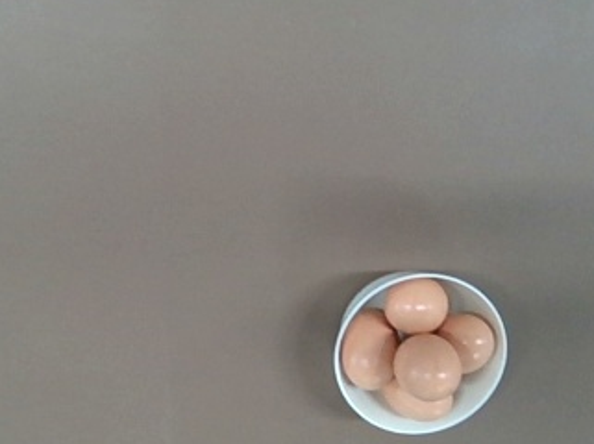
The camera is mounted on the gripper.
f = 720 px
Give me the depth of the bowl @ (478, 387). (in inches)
19.7 in.

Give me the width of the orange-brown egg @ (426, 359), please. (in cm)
4.2 cm.

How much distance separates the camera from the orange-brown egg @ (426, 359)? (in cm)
45.8 cm.

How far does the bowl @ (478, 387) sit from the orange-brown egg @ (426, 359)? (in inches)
2.7 in.

